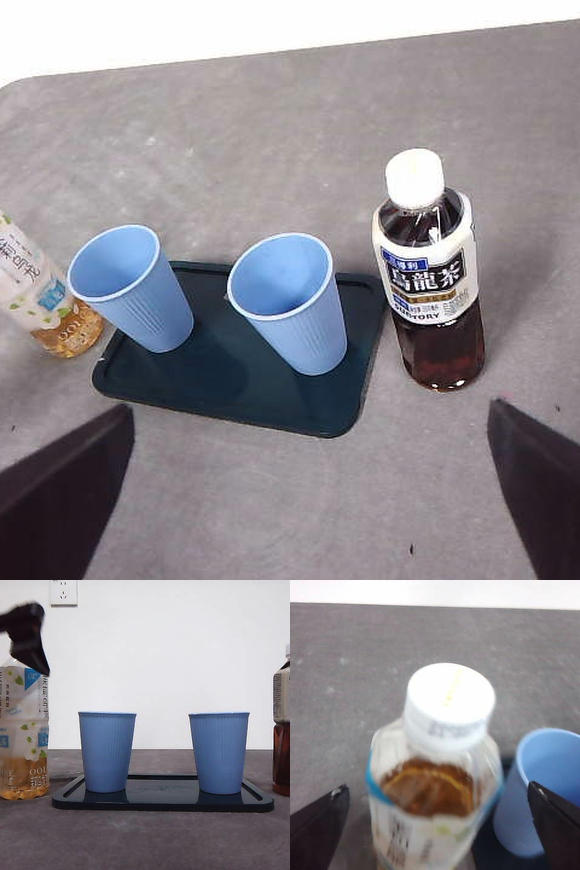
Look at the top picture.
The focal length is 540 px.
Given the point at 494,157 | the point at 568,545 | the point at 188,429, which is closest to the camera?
the point at 568,545

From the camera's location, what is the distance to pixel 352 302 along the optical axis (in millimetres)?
504

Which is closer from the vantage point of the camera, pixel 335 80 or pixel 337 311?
pixel 337 311

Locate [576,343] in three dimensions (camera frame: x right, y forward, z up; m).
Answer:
(0.225, 0.424, -0.042)

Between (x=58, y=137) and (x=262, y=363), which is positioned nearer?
(x=262, y=363)

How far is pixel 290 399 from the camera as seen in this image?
462 millimetres

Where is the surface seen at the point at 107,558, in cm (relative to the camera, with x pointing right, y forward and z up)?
(-14.1, 43.0, -20.8)

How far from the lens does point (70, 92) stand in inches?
36.30

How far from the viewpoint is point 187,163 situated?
71.4 cm

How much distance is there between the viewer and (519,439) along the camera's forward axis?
0.103 meters

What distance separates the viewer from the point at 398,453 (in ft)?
1.355

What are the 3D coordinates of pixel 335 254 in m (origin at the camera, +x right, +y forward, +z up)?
(0.046, 0.551, 0.036)

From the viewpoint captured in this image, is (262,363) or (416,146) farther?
(416,146)

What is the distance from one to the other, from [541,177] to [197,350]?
14.86 inches

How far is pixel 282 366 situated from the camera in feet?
1.588

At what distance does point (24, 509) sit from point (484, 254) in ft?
1.554

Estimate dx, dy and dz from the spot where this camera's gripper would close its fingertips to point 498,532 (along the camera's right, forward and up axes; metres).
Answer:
(0.134, 0.240, -0.133)

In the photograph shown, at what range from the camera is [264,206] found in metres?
0.625

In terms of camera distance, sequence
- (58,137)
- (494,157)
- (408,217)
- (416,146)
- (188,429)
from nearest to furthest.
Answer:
(408,217) < (188,429) < (494,157) < (416,146) < (58,137)

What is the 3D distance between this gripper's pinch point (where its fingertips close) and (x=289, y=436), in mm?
336

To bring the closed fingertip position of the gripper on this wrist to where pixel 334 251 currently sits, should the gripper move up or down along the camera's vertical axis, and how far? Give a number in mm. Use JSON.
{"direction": "up", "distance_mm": 69}

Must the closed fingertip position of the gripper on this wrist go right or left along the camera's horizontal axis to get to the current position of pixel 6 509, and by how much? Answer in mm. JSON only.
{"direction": "left", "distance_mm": 47}

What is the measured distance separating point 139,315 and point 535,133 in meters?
0.443

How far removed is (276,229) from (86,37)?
55.3cm

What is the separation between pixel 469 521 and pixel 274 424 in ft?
0.538

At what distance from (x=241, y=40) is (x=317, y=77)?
158mm

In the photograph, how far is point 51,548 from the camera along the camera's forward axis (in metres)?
0.093
